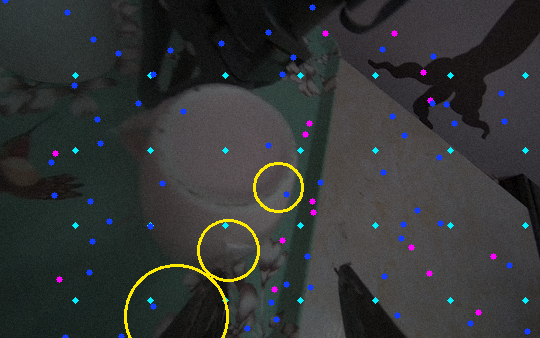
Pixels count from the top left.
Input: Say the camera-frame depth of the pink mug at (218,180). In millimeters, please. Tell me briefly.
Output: About 71mm from the camera.
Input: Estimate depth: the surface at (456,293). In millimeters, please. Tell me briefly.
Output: Looks like 210mm.
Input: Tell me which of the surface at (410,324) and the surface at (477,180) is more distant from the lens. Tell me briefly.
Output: The surface at (477,180) is more distant.
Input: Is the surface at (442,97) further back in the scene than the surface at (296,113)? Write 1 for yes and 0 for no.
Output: 1
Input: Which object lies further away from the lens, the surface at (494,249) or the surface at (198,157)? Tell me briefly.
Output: The surface at (494,249) sits farther back.
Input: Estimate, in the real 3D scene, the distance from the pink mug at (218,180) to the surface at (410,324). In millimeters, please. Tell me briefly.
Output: Straight line: 223mm.
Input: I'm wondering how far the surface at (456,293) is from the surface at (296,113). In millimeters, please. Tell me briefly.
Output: 252mm
